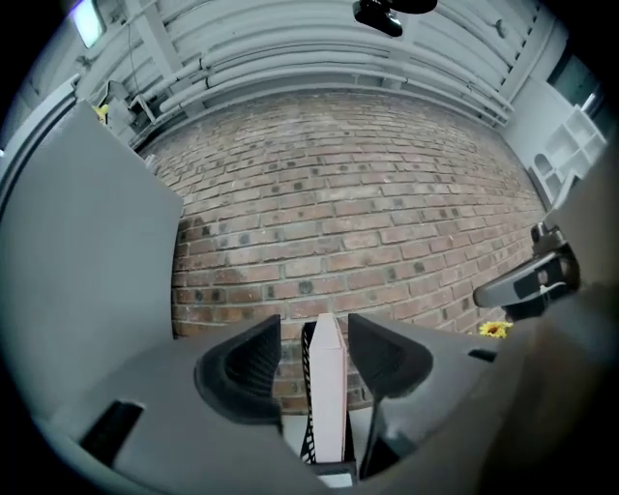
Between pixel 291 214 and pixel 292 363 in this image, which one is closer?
pixel 292 363

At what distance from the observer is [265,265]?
423 mm

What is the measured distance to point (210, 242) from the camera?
454 mm

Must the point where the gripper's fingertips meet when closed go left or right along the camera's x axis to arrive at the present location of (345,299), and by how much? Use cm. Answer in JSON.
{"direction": "right", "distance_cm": 8.9}

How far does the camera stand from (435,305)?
361 millimetres

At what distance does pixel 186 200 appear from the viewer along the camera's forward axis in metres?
0.517

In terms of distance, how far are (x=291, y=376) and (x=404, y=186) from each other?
29.50 inches

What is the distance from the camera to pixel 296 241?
44.1 centimetres

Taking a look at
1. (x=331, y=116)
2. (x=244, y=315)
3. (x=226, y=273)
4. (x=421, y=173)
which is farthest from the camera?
(x=331, y=116)

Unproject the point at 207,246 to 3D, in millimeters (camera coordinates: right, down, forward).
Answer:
(-364, 2, 450)

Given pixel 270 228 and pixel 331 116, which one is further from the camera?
pixel 331 116

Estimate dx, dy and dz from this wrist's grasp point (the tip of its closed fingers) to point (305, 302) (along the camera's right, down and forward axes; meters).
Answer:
(-0.024, 0.105, 0.280)

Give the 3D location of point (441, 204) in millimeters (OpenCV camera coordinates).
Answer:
(524, -165, 460)

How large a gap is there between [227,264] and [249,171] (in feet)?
1.247

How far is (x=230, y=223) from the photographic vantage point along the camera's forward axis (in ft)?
1.542

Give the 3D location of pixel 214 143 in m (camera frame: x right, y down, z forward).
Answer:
(-0.538, -0.568, 0.625)

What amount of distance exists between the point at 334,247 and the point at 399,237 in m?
0.221

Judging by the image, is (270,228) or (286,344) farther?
(270,228)

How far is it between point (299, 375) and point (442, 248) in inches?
24.10

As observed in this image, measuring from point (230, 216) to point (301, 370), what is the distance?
1.786ft

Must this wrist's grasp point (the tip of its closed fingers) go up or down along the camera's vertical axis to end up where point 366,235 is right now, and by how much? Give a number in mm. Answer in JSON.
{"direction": "up", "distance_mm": 85}

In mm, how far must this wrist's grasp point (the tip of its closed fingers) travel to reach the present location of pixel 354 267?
324

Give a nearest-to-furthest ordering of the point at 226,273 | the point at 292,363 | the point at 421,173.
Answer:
the point at 292,363 < the point at 226,273 < the point at 421,173

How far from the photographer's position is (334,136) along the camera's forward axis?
22.74 inches

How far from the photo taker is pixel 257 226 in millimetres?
462

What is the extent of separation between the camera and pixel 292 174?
1.697ft

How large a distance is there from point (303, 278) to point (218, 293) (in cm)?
27.7
